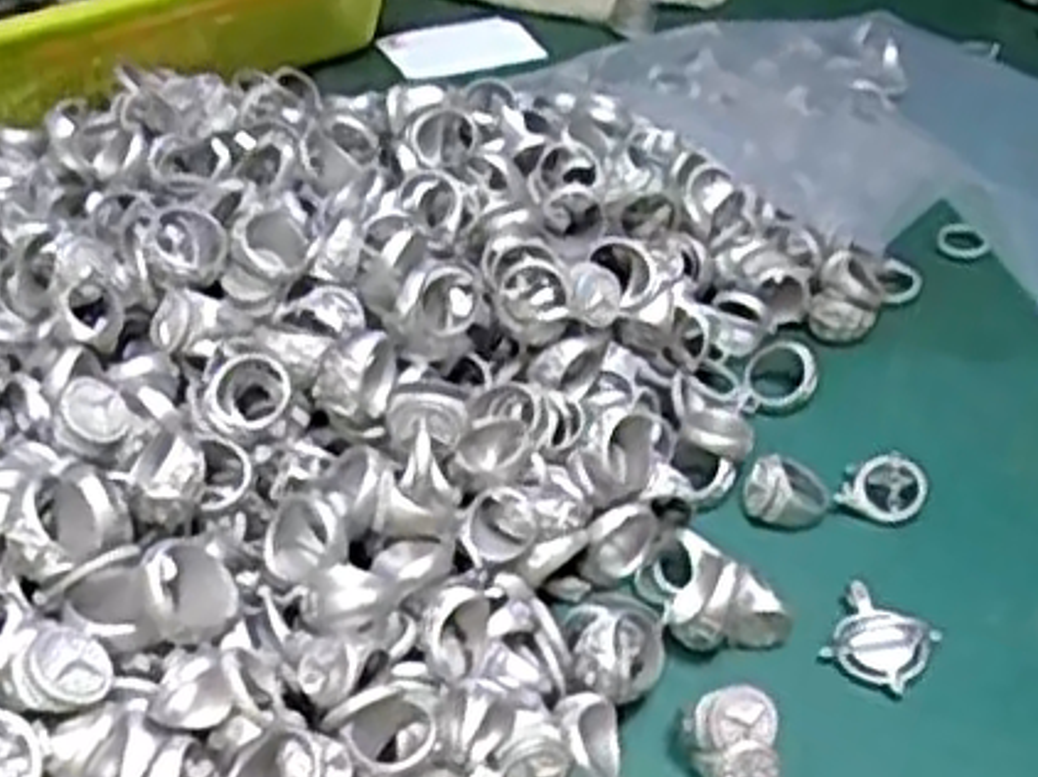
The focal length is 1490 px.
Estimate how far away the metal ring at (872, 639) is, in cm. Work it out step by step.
Opposite edges: (837, 620), (924, 672)
True size ≈ 2.9 cm
Size in pixels = √((924 - 837)² + (672 - 620)²) = 101 px
Distance = focal length × true size / size in pixels = 1490 × 2.9 / 101 = 42.8 cm
